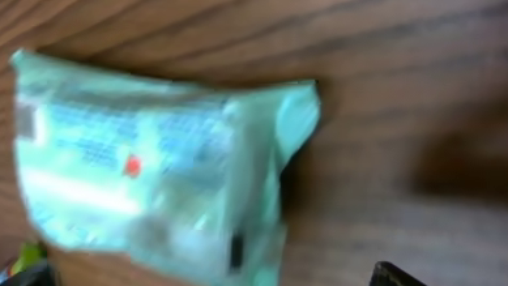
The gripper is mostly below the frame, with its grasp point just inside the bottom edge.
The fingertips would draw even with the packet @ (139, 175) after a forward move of 1.2 inches.
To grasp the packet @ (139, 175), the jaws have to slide left.
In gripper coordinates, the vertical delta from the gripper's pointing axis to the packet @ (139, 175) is 0.4 inches up.
